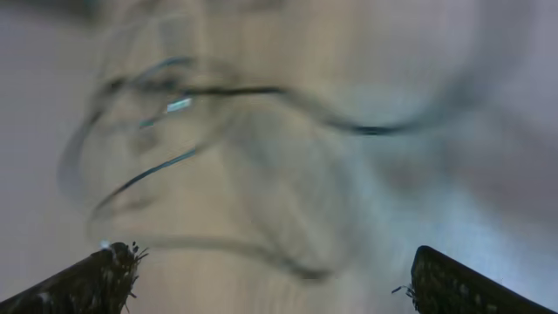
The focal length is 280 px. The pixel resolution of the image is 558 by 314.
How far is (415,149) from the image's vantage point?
0.16m

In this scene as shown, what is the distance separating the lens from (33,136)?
1.298ft

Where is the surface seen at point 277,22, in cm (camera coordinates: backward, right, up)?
(-21.3, 0.1, 10.1)

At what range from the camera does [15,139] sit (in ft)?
1.25

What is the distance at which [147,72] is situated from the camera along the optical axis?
1.149 ft

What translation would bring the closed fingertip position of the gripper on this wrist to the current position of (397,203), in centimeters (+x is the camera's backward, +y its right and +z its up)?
(-7.3, 7.2, 0.6)

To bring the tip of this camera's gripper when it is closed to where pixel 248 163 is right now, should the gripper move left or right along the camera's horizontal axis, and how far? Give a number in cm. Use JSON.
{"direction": "left", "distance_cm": 2.4}

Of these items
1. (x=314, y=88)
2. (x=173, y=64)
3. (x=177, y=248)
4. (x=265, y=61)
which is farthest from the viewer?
(x=177, y=248)

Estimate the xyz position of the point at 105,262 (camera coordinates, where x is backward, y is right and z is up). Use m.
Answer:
(-0.079, -0.048, -0.030)

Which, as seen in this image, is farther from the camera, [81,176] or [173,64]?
[81,176]

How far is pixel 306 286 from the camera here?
218 mm

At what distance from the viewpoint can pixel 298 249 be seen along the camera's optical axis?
220 mm

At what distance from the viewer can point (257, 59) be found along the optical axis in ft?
0.75

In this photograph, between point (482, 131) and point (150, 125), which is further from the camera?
point (150, 125)

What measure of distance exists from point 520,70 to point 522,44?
1.1 cm

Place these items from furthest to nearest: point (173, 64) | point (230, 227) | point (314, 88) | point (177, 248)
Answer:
point (177, 248) > point (173, 64) > point (230, 227) > point (314, 88)

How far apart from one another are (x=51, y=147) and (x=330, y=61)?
435 millimetres

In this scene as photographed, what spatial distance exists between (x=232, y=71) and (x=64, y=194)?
37.7 centimetres

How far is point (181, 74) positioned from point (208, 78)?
0.158 feet

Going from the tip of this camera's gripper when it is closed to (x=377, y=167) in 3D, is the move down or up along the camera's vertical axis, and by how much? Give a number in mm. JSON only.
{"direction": "up", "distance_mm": 28}

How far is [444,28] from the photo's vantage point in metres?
0.14

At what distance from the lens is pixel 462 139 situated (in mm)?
143

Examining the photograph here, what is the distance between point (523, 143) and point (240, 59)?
0.653 feet

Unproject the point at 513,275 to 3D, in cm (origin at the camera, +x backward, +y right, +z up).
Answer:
(-13.5, 11.5, -5.8)

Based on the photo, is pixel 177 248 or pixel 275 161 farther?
pixel 177 248

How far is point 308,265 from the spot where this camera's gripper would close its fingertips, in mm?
132

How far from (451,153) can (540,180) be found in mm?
37
